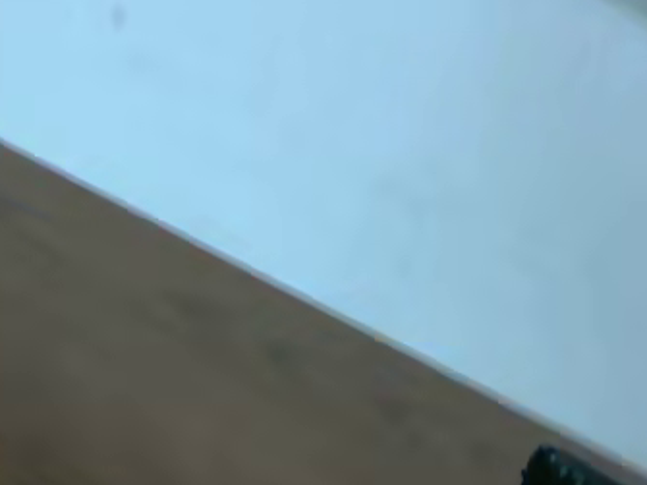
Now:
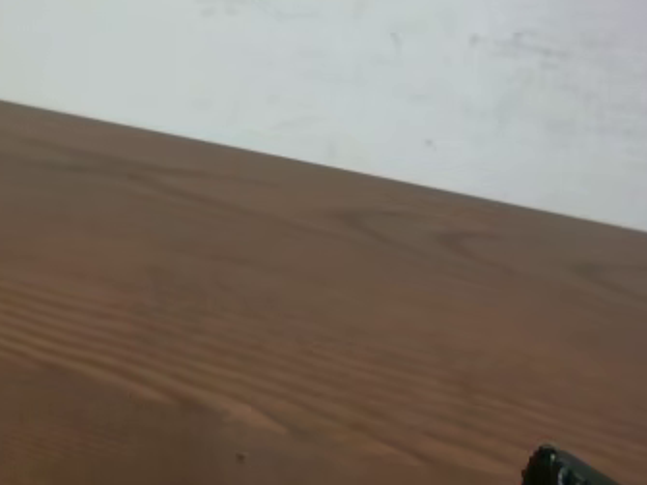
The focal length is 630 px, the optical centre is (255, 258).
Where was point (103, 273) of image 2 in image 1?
out of view
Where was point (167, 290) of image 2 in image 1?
out of view
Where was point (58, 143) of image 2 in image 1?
out of view
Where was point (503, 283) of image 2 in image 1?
[308, 407]
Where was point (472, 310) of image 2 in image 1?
[268, 433]
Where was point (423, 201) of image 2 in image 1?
[268, 300]
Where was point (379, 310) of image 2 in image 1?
[181, 417]
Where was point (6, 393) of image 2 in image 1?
out of view
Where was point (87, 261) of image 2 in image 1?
out of view
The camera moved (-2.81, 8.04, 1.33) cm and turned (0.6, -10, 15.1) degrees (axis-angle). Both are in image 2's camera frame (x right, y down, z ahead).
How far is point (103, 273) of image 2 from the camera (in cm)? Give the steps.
Match in image 1: out of view, so can't triangulate
Estimated depth: about 41.9 cm
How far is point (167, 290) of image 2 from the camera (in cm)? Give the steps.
Match in image 1: out of view, so can't triangulate
Estimated depth: about 41.1 cm
